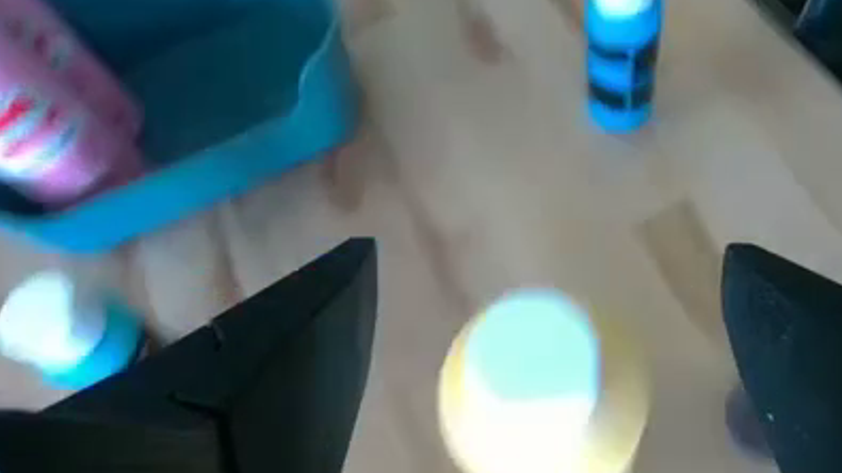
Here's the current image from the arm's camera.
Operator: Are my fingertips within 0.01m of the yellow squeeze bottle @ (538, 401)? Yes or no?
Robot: No
